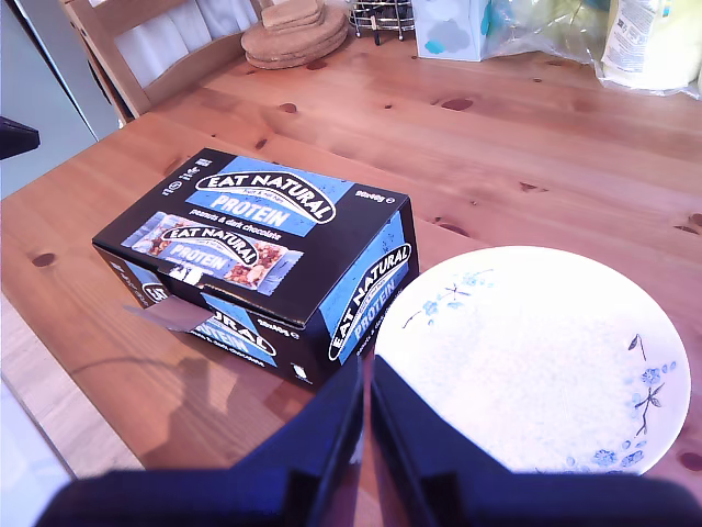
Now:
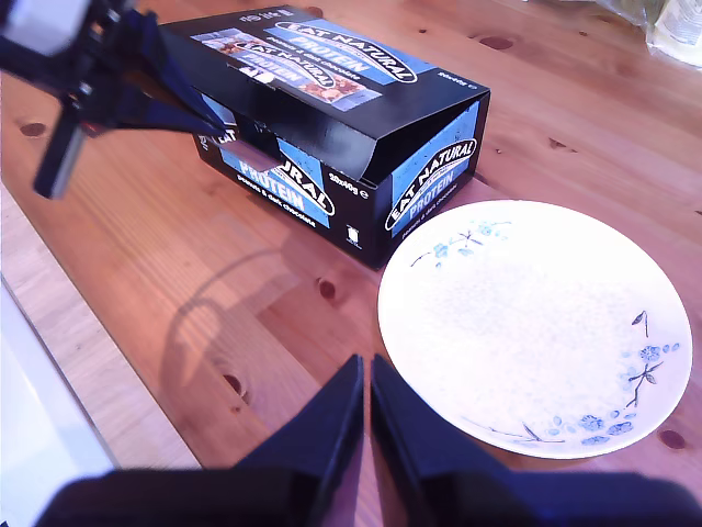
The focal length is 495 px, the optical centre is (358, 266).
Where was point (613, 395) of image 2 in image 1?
[622, 425]
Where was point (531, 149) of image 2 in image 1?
[505, 196]
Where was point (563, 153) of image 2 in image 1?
[535, 194]
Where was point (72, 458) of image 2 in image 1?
out of view
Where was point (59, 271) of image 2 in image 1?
[76, 389]
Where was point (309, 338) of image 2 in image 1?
hidden
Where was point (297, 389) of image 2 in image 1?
hidden
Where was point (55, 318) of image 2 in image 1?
[75, 436]
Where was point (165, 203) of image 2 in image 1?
hidden
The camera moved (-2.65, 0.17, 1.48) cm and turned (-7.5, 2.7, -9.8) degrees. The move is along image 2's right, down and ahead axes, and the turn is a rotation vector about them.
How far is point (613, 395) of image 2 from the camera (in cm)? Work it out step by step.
Same point in image 1: (622, 425)
Lens distortion: small
Corrected for the turn = (622, 425) rotated by (7.5, -2.7, 9.8) degrees = (560, 391)
Parallax in x = 560 - 613 = -53 px
Pixels from centre = 560 - 358 = 202 px
Depth = (focal length · move right - pixels from centre · move ahead) / parallax = (495 · (-2.65) - 202 · 1.48) / (-53) = (-1311.75 - 298.96) / (-53) = -1610.71 / (-53) = 30.4 cm
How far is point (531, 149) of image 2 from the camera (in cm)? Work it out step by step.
Same point in image 1: (505, 196)
Lens distortion: small
Corrected for the turn = (505, 196) rotated by (7.5, -2.7, 9.8) degrees = (499, 155)
Parallax in x = 499 - 531 = -32 px
Pixels from centre = 499 - 358 = 141 px
Depth = (focal length · move right - pixels from centre · move ahead) / parallax = (495 · (-2.65) - 141 · 1.48) / (-32) = (-1311.75 - 208.68) / (-32) = -1520.43 / (-32) = 47.5 cm
